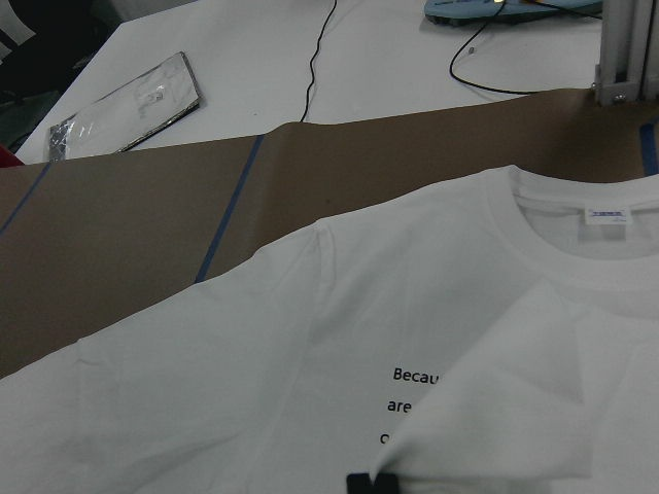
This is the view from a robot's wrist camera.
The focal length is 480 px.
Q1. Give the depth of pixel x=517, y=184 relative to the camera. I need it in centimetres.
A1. Pixel x=517, y=184 appears at a camera distance of 40.9 cm.

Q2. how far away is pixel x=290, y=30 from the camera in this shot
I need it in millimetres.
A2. The distance between the lens and pixel x=290, y=30 is 964 mm.

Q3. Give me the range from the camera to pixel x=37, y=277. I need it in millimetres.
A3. Measured from the camera, pixel x=37, y=277 is 590 mm away.

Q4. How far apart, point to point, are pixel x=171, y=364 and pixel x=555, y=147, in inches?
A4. A string stretched from pixel x=171, y=364 to pixel x=555, y=147 would measure 15.5 in.

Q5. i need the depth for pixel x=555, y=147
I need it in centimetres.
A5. Pixel x=555, y=147 sits 42.1 cm from the camera.

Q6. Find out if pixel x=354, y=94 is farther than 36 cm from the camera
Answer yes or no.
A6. yes

